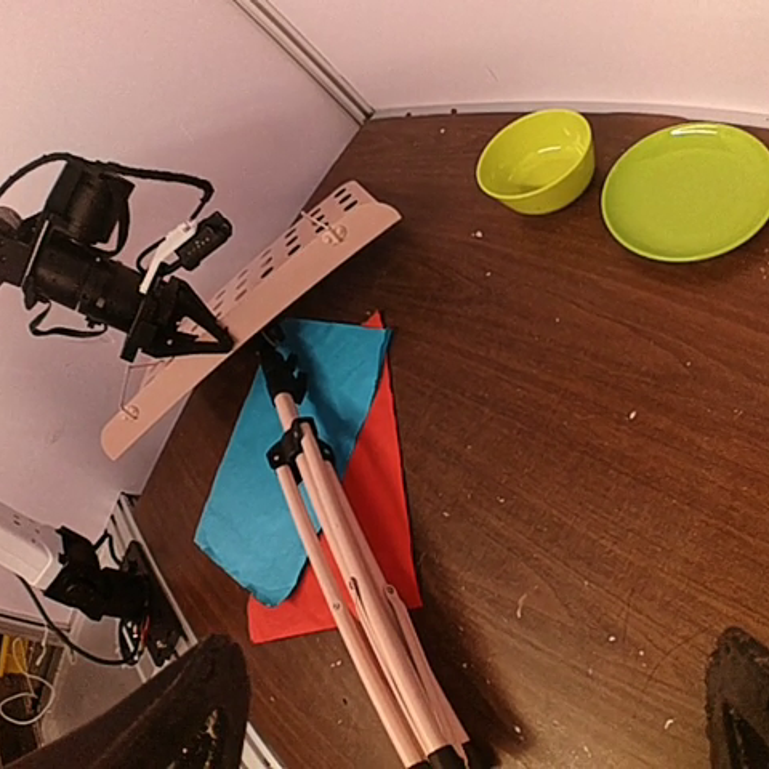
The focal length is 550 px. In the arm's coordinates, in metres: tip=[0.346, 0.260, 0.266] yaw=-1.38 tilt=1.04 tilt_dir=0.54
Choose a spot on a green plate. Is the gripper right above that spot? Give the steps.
Green plate: at (691, 191)
Going straight down, the gripper lands at: (687, 655)
Gap right in the picture: about 0.076 m
Gap up in the picture: about 0.340 m
Picture right, in the arm's axes = (cos(yaw), sin(yaw)) = (cos(-1.38), sin(-1.38)) = (0.190, -0.982)
Picture up, in the arm's axes = (-sin(yaw), cos(yaw)) = (0.982, 0.190)
Move = gap right * picture right + gap up * picture up = 0.076 * (0.190, -0.982) + 0.340 * (0.982, 0.190) = (0.348, -0.010) m
Target = tip + move = (0.346, 0.260) + (0.348, -0.010) = (0.694, 0.250) m
Distance to move = sqrt(0.348^2 + (-0.010)^2) = 0.348 m
Lined up (within 0.02 m)? 0.348 >= 0.02, so no
